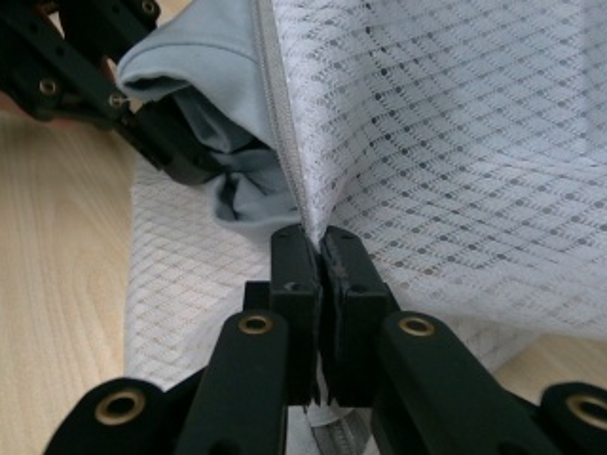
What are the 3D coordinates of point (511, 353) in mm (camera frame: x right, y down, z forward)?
(63, 39, 131)

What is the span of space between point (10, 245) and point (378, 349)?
19.0 centimetres

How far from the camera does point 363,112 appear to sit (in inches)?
5.15

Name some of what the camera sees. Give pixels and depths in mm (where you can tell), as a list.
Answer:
- mesh [484, 143]
- garment [219, 57]: 120 mm

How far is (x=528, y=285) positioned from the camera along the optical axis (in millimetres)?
148

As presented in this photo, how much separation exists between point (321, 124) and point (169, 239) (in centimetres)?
9.9

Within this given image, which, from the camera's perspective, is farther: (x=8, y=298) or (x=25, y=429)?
(x=8, y=298)

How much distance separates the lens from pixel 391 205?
0.15 m

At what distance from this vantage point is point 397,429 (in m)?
0.07

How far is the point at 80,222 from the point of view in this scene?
0.19 metres

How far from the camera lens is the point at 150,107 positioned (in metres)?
0.15

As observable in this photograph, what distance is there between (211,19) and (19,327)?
142 millimetres

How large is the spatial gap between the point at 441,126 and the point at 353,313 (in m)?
0.11

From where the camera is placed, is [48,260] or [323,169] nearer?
[323,169]

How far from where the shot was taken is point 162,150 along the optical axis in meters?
0.16

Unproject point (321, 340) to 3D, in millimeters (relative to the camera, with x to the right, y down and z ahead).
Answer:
(4, 23, 85)

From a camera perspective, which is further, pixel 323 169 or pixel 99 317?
pixel 99 317

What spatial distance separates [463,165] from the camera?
16.8 cm
